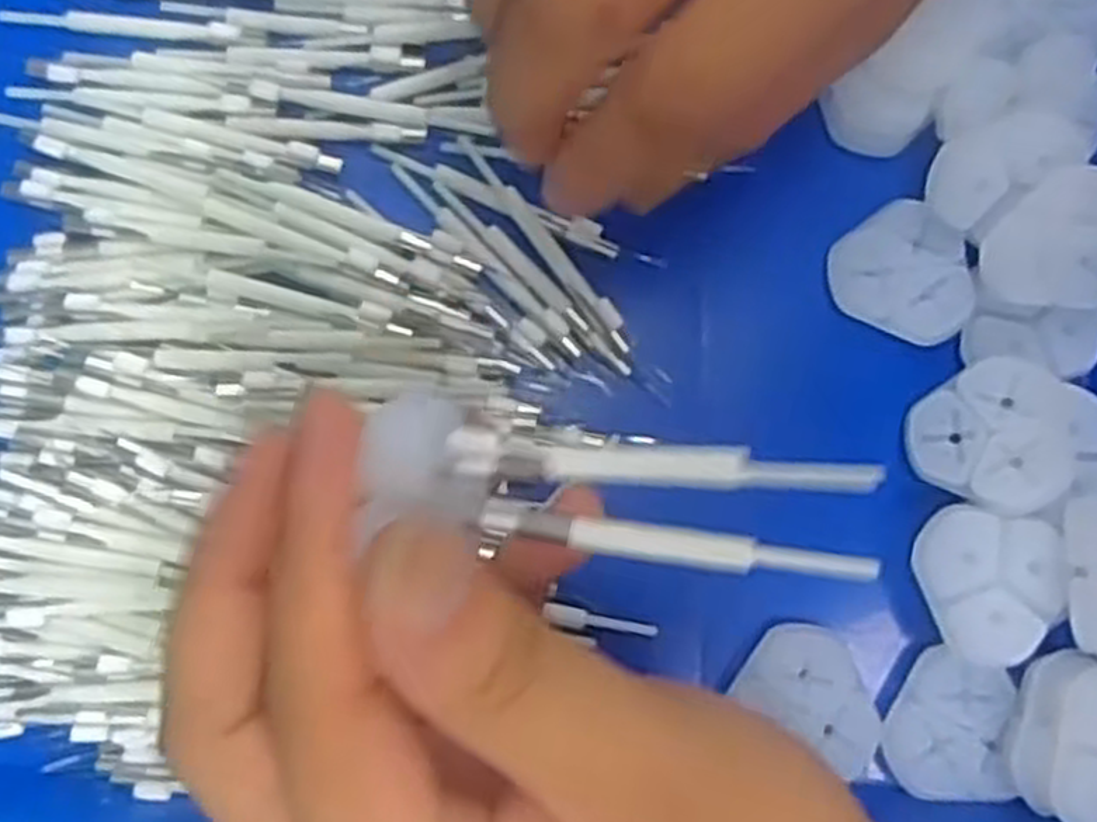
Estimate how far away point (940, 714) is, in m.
0.259
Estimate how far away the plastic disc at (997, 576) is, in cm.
25.8
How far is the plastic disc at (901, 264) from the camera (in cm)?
27.9
